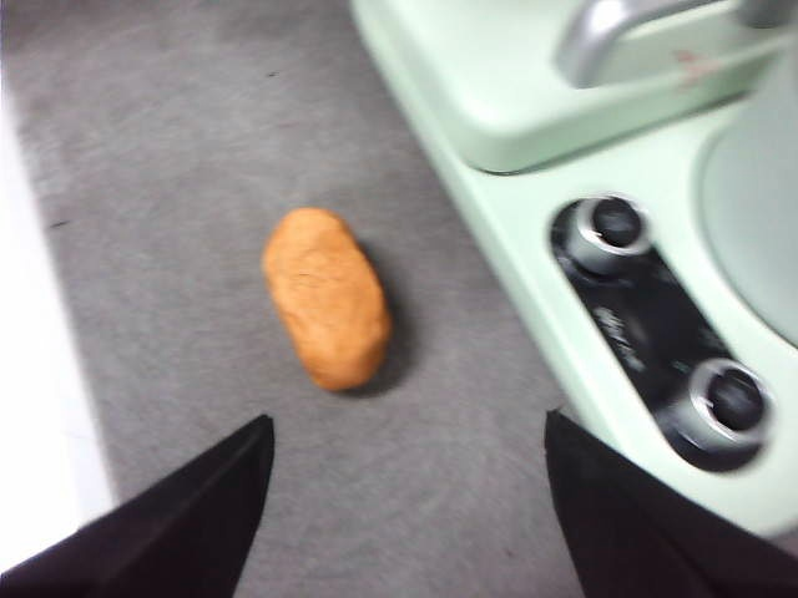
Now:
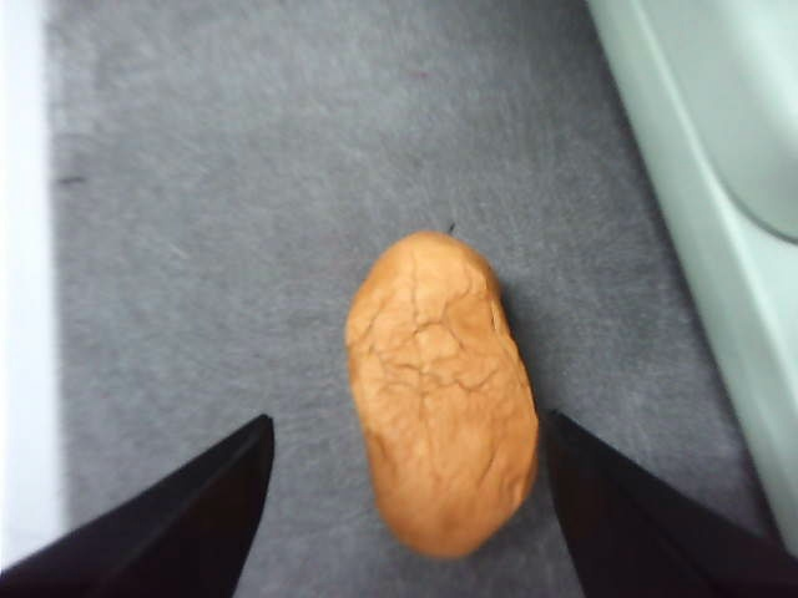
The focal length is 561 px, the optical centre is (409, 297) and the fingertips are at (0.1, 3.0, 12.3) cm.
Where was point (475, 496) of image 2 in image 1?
[352, 331]
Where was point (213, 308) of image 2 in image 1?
[175, 286]
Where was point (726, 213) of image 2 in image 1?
[463, 171]
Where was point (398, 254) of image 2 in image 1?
[288, 220]
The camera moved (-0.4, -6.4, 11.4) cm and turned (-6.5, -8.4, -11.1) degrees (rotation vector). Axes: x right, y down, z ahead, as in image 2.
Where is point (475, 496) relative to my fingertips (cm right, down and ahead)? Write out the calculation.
Match in image 1: (352, 331)
Lens distortion: small
Without the rotation = (352, 331) rotated by (6.5, 8.4, 11.1) degrees = (435, 264)
Disparity in y = 264 - 496 = -232 px
Pixels from centre = 264 - 297 = -33 px
Depth = (focal length * move down - pixels from centre * move ahead) / disparity = (561 * (-6.4) - (-33) * 11.4) / (-232) = (-3590.4 - (-376.2)) / (-232) = -3214.2 / (-232) = 13.9 cm
Right of the camera = (x - centre x) * depth / focal length = (475 - 409) * 13.9 / 561 = 1.6 cm
Down from the camera = (y - centre y) * depth / focal length = (496 - 297) * 13.9 / 561 = 4.9 cm
From the fingertips = (right, down, depth) - fingertips = (1.6, 4.9, 13.9) - (0.1, 3.0, 12.3) = (1.5, 1.9, 1.6) cm
Between the fingers? no
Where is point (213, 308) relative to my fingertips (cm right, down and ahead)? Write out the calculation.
Match in image 1: (175, 286)
Lens distortion: small
Without the rotation = (175, 286) rotated by (6.5, 8.4, 11.1) degrees = (276, 189)
Disparity in y = 189 - 308 = -119 px
Pixels from centre = 189 - 297 = -108 px
Depth = (focal length * move down - pixels from centre * move ahead) / disparity = (561 * (-6.4) - (-108) * 11.4) / (-119) = (-3590.4 - (-1231.2)) / (-119) = -2359.2 / (-119) = 19.8 cm
Right of the camera = (x - centre x) * depth / focal length = (213 - 409) * 19.8 / 561 = -6.9 cm
Down from the camera = (y - centre y) * depth / focal length = (308 - 297) * 19.8 / 561 = 0.4 cm
From the fingertips = (right, down, depth) - fingertips = (-6.9, 0.4, 19.8) - (0.1, 3.0, 12.3) = (-7.0, -2.6, 7.5) cm
Between the fingers? no
